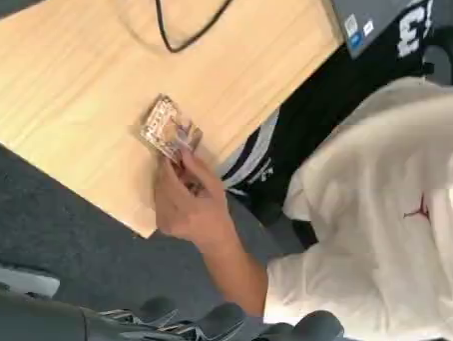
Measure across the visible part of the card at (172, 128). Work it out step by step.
Actual span ≈ 5.1 cm
Edges: (157, 148), (184, 113)
Apparent span = √((184 − 157)² + (148 − 113)²) = 44 px
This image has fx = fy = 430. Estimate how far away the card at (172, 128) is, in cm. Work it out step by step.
Distance = focal length × actual span ÷ apparent span = 430 × 5.1 ÷ 44 = 49.8 cm
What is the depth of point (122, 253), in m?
1.534
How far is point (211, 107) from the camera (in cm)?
52.2
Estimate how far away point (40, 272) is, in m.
1.373
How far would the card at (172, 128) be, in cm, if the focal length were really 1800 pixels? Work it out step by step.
Distance = focal length × actual span ÷ apparent span = 1800 × 5.1 ÷ 44 = 208.6 cm
